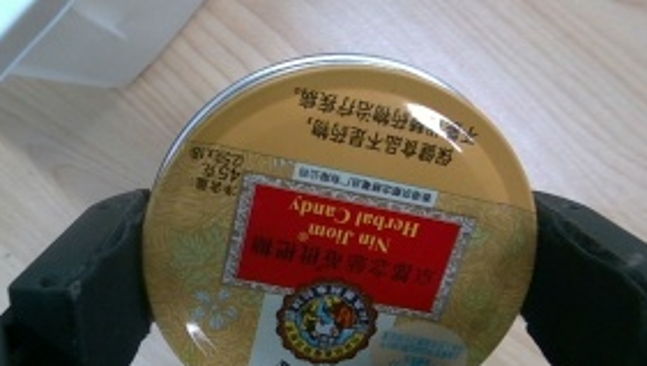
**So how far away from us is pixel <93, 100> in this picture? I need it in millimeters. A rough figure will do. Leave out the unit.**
218

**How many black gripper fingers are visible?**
Two gripper fingers.

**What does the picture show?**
A round gold tin of Nin Jiom Herbal Candy, seen upside down, sits between two black gripper fingers above a light wood-grain surface, with part of a whitish object in the top left corner.

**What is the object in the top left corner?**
It is part of a whitish, translucent container-like object.

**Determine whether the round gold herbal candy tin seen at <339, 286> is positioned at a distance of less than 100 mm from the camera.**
Yes

